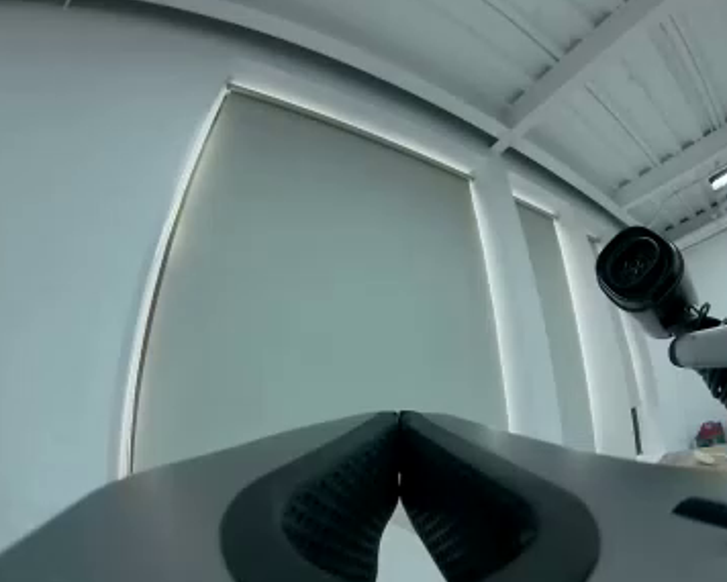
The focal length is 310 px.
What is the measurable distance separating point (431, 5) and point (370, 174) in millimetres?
996

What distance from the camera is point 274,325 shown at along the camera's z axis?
44.65 inches

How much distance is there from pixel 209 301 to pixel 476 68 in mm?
1927

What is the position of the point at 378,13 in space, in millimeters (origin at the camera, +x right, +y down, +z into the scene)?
(44, -1466, 1267)

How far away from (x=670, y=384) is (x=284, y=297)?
353.1 centimetres

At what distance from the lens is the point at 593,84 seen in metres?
1.49

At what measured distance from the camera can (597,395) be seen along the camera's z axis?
70.14 inches

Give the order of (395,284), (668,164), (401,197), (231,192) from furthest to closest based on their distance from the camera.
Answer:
(668,164) → (401,197) → (395,284) → (231,192)

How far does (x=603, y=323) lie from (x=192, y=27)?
3.24 m

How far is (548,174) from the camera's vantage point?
85.57 inches

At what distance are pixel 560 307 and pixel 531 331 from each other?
71.1cm

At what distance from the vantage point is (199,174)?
1178 mm

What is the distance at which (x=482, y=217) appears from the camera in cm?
183.4

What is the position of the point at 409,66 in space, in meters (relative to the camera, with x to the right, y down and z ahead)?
(0.249, -1.340, 1.549)

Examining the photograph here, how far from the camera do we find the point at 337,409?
1129 mm

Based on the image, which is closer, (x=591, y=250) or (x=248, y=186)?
(x=248, y=186)

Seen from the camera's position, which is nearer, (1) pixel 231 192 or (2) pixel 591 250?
(1) pixel 231 192

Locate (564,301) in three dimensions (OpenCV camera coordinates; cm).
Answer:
(149.5, 9.8, 202.1)

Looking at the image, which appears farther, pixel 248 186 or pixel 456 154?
pixel 456 154

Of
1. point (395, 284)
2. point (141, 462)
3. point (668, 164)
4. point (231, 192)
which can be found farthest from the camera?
point (668, 164)

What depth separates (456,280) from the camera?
5.250 ft

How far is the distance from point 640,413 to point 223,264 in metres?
3.13

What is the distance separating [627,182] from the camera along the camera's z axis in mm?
2313
